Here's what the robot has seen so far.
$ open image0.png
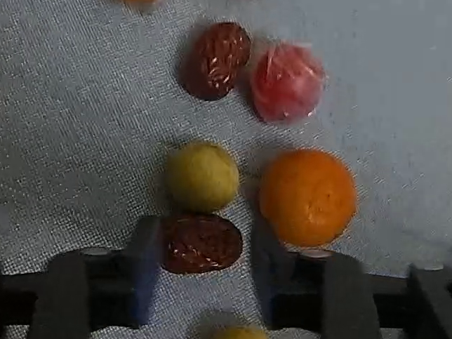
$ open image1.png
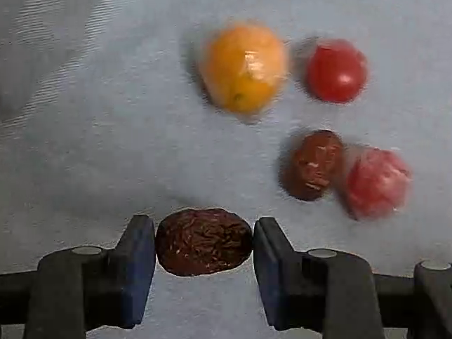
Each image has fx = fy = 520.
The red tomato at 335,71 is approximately 31 mm in width.
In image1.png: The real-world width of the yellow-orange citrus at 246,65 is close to 38 mm.
